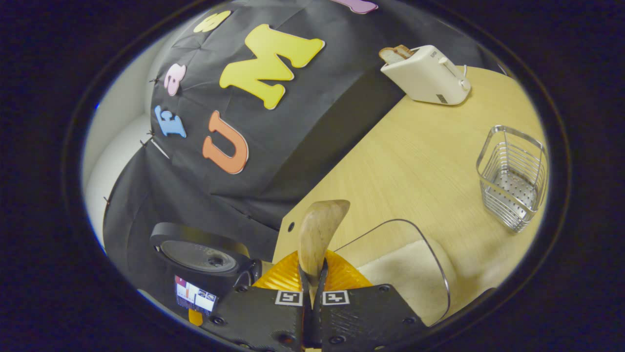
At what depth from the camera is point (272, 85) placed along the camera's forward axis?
45.7 cm

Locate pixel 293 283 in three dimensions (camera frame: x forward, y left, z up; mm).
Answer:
(87, 11, -68)

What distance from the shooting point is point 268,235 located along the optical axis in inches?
44.01

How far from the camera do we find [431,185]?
243 millimetres

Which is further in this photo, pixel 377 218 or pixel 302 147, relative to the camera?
pixel 302 147

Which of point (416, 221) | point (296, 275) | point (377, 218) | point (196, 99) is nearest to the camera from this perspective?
point (296, 275)

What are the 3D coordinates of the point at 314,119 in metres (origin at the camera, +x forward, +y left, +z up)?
(0.548, -0.013, 0.303)

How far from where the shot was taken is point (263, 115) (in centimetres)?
56.3

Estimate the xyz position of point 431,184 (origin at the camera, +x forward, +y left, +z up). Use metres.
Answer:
(0.244, -0.231, 0.014)

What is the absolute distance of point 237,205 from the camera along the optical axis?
104.1 cm

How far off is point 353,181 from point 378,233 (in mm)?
235

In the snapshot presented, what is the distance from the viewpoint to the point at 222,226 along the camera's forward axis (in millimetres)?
981

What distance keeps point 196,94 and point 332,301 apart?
92.5 cm

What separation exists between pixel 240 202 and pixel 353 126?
88.1 centimetres

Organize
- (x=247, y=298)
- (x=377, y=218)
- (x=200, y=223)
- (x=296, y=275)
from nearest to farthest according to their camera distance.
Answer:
(x=247, y=298)
(x=296, y=275)
(x=377, y=218)
(x=200, y=223)

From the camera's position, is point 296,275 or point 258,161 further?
point 258,161

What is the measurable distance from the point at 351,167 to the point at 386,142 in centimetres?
16.6

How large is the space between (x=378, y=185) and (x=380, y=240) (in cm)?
16.4

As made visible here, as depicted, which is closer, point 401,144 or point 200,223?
point 401,144

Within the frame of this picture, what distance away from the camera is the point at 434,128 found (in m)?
0.276

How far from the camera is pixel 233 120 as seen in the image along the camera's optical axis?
1.946 feet

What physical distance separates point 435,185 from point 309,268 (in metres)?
0.279

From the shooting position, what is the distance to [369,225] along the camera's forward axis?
33.4 centimetres
